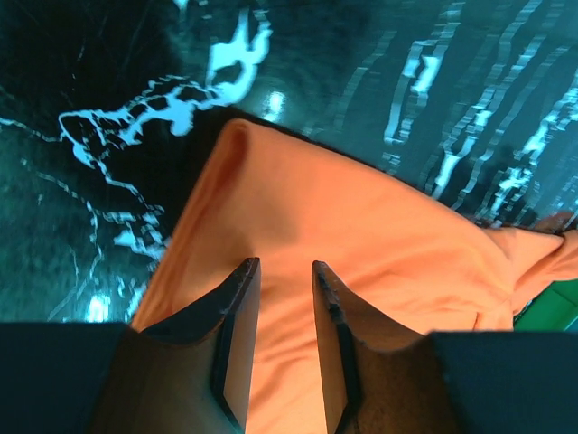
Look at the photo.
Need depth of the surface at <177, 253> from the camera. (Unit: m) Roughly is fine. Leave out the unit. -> 0.13
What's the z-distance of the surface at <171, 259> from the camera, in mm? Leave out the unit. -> 132
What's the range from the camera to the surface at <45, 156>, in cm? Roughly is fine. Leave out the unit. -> 9
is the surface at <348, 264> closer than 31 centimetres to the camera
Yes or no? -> Yes.
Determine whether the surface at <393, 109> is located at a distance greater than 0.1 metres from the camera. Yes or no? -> Yes.
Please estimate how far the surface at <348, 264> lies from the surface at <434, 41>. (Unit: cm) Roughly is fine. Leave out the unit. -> 11
